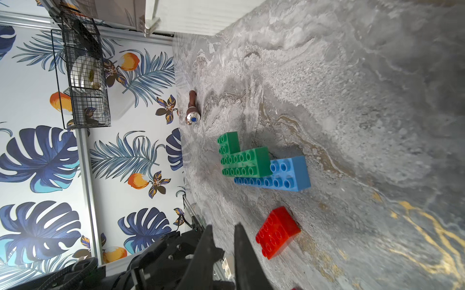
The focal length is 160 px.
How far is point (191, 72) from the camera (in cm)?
50.6
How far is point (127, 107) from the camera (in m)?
0.756
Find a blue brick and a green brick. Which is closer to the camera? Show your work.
Blue brick: at (289, 178), depth ≈ 16.4 cm
Green brick: at (228, 140), depth ≈ 24.6 cm
Comparison: 16.4 < 24.6
Answer: blue brick
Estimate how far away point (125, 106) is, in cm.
75.2
